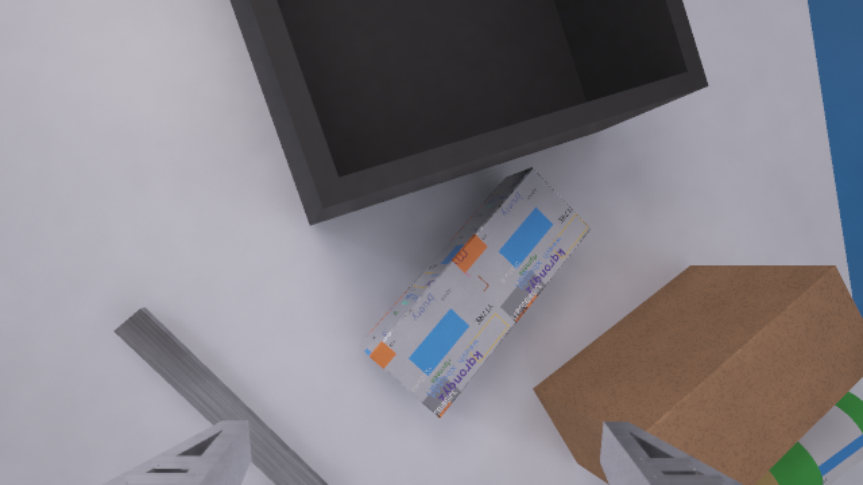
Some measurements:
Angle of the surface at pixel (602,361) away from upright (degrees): 0°
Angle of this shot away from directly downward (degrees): 17°
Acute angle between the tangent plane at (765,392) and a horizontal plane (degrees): 0°
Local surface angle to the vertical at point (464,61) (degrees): 90°
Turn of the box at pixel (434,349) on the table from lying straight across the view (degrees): 48°
